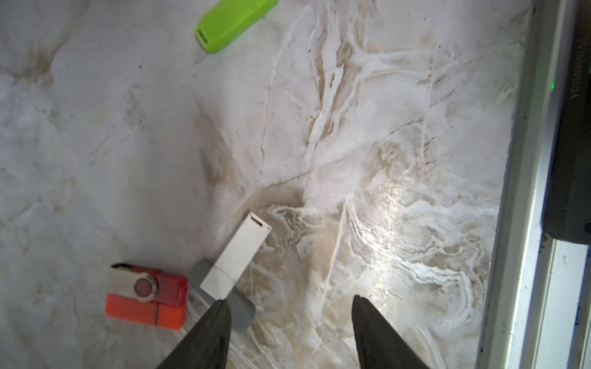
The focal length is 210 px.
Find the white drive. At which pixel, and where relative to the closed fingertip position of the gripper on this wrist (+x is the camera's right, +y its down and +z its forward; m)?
(235, 255), offset (-0.038, -0.010, 0.041)

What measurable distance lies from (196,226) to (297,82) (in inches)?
4.62

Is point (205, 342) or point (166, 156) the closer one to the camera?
point (205, 342)

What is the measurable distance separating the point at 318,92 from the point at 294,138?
0.033 metres

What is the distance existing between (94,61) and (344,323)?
0.245 m

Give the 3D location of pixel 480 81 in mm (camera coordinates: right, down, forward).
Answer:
(123, -66, 136)

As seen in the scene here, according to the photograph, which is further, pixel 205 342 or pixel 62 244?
pixel 62 244

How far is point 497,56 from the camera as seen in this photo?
0.443 feet

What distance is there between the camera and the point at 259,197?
0.472 feet

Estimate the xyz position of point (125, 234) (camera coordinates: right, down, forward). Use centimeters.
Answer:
(-12.0, 3.0, 14.8)

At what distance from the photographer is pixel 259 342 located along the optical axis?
0.147m

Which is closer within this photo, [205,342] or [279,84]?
[205,342]

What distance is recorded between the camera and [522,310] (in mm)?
138

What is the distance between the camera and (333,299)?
144 mm

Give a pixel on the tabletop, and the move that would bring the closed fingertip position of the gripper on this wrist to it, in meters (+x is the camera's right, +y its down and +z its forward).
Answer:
[319, 128], offset (0.018, -0.089, 0.046)

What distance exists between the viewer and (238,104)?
0.468ft

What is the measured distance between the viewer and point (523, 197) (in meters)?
0.135

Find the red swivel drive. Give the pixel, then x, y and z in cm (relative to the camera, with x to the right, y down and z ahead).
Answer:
(148, 286), at (-9.6, 6.1, 13.9)

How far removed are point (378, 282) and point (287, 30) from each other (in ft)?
0.566

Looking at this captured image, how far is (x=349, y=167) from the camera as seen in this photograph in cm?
14.1
